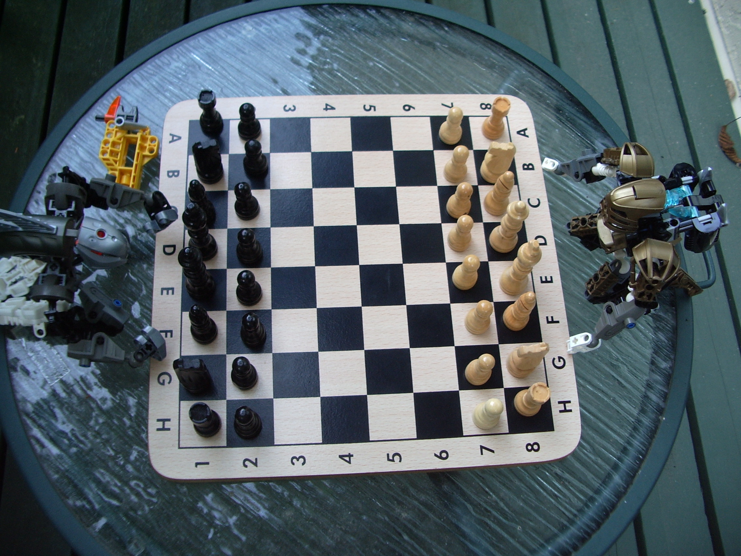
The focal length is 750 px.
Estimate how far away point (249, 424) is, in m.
0.480
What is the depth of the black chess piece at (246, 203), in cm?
55.0
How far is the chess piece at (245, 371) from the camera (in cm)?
46.6
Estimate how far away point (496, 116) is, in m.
0.583
